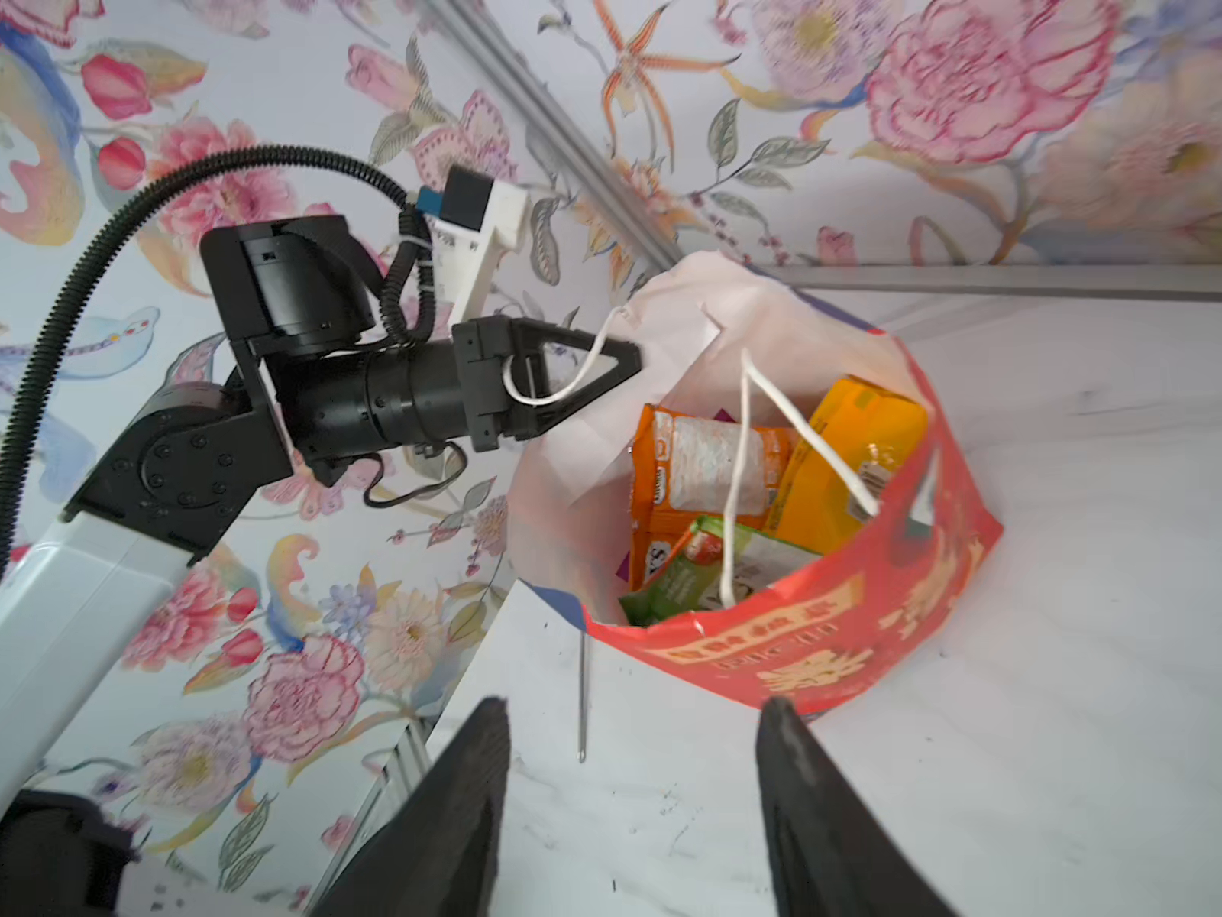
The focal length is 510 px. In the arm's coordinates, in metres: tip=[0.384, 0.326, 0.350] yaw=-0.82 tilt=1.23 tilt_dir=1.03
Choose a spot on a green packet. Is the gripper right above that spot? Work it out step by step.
Green packet: pixel (680, 590)
Where the gripper would land: (982, 817)
Gap right in the picture ≈ -0.073 m
Gap up in the picture ≈ 0.089 m
Picture right, in the arm's axes = (cos(yaw), sin(yaw)) = (cos(-0.82), sin(-0.82)) = (0.682, -0.731)
Picture up, in the arm's axes = (-sin(yaw), cos(yaw)) = (0.731, 0.682)
Move = gap right × picture right + gap up × picture up = -0.073 × (0.682, -0.731) + 0.089 × (0.731, 0.682) = (0.015, 0.114) m
New position = tip + move = (0.384, 0.326) + (0.015, 0.114) = (0.399, 0.440) m
Distance to move = √(0.015² + 0.114²) = 0.115 m
Lined up (within 0.02 m)? 0.115 ≥ 0.02, so no
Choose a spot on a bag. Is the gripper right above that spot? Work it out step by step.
Bag: pixel (817, 635)
Where the gripper would land: (982, 817)
Gap right in the picture ≈ -0.010 m
Gap up in the picture ≈ 0.056 m
Picture right, in the arm's axes = (cos(yaw), sin(yaw)) = (cos(-0.82), sin(-0.82)) = (0.682, -0.731)
Picture up, in the arm's axes = (-sin(yaw), cos(yaw)) = (0.731, 0.682)
Move = gap right × picture right + gap up × picture up = -0.010 × (0.682, -0.731) + 0.056 × (0.731, 0.682) = (0.034, 0.046) m
New position = tip + move = (0.384, 0.326) + (0.034, 0.046) = (0.418, 0.372) m
Distance to move = √(0.034² + 0.046²) = 0.057 m
Lined up (within 0.02 m)? 0.057 ≥ 0.02, so no
